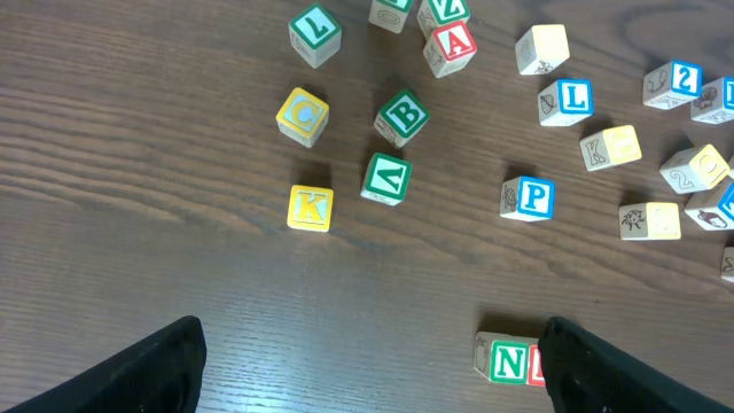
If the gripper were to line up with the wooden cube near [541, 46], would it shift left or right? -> right
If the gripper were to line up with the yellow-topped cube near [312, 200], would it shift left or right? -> left
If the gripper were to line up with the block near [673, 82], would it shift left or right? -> right
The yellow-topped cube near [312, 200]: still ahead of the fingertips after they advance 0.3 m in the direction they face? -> no
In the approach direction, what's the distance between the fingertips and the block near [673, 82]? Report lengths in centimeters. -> 26.7
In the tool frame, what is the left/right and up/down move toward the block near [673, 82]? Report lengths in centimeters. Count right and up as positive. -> [26.5, 2.9]
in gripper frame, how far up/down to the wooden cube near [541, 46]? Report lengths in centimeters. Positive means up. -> 5.7
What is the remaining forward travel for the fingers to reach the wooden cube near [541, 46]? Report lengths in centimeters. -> 26.5
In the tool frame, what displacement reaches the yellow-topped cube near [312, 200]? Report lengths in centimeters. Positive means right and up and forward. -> [-4.1, -4.2, 17.2]
